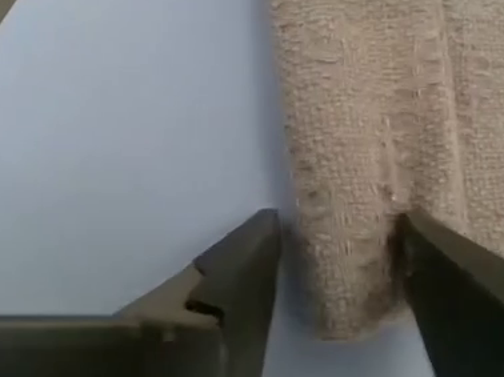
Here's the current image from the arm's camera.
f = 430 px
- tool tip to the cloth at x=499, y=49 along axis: 34 millimeters.
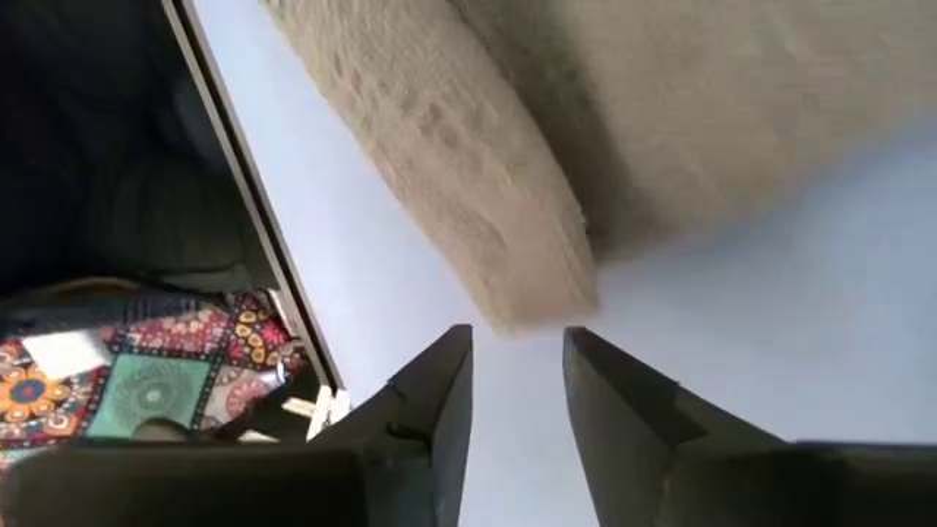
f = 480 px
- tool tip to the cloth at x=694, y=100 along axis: 6 millimeters.
